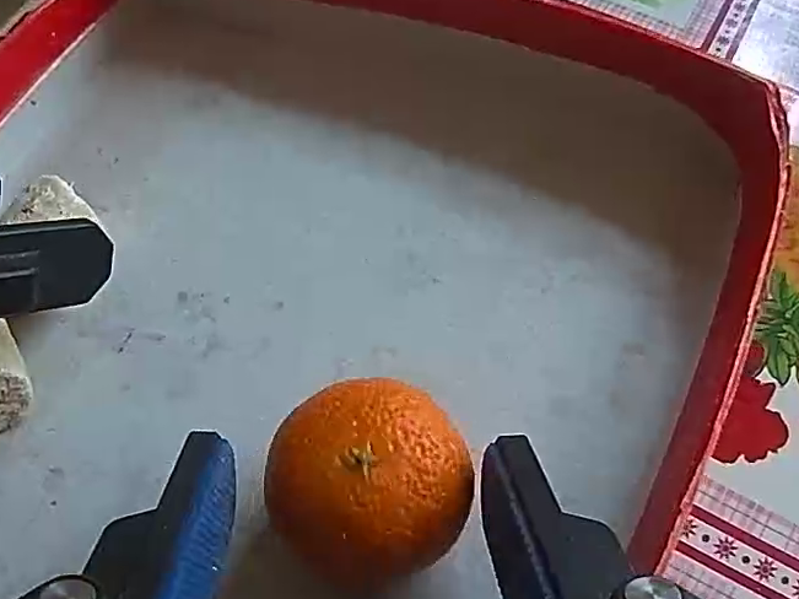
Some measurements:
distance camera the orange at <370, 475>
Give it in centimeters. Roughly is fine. About 12 centimeters.
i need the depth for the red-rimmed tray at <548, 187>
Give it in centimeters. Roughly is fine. About 17 centimeters.
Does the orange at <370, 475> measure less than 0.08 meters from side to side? Yes.
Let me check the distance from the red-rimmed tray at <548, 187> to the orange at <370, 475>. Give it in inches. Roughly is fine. About 4 inches.
